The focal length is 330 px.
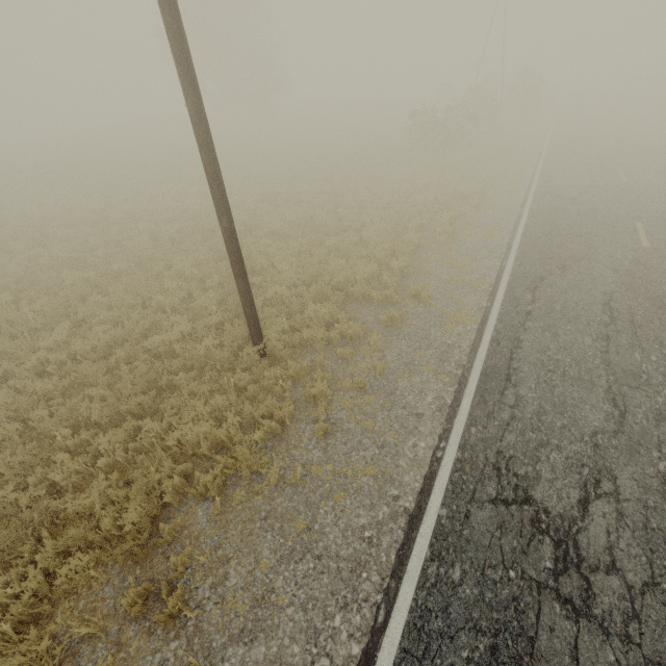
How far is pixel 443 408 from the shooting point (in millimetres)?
6488

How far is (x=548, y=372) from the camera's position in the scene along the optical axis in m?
6.81

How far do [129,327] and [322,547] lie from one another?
746 cm

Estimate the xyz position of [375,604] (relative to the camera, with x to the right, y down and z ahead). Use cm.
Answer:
(53, 344, 422)

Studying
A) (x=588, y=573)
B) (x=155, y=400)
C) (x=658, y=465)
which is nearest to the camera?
(x=588, y=573)

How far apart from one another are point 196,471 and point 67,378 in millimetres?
4622

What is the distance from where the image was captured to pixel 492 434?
582 centimetres

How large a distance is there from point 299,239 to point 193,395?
7378mm

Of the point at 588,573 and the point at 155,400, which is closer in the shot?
the point at 588,573

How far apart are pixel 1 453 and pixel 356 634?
22.6 ft

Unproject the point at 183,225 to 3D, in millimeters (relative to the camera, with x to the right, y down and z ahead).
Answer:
(-6264, -4518, 13969)

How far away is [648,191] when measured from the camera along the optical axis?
1438 centimetres

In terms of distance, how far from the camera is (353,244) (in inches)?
493

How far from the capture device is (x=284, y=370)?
282 inches

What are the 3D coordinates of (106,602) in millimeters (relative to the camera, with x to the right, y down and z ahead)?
(-3011, 3578, 4430)

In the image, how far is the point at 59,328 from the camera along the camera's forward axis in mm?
8750

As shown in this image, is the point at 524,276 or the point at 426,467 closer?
the point at 426,467

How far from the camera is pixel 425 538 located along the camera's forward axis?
4.65 metres

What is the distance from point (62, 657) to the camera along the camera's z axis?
159 inches

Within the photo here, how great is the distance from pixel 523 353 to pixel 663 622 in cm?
454

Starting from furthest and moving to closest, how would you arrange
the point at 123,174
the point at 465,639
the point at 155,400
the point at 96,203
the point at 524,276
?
the point at 123,174 → the point at 96,203 → the point at 524,276 → the point at 155,400 → the point at 465,639

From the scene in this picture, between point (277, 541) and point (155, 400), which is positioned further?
point (155, 400)
